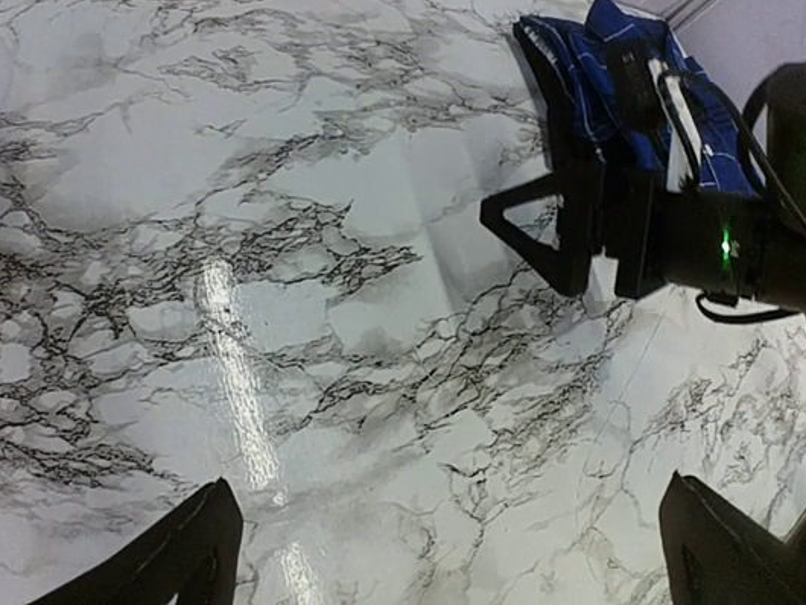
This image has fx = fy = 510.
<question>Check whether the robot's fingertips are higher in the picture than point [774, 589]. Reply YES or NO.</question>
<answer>YES.</answer>
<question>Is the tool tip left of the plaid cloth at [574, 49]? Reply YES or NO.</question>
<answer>YES.</answer>
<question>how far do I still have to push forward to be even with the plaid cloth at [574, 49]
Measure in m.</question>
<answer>About 0.425 metres.</answer>
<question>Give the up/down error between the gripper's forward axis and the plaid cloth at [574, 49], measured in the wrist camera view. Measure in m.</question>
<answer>Up by 0.072 metres.</answer>
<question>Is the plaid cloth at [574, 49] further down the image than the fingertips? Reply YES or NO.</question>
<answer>NO.</answer>
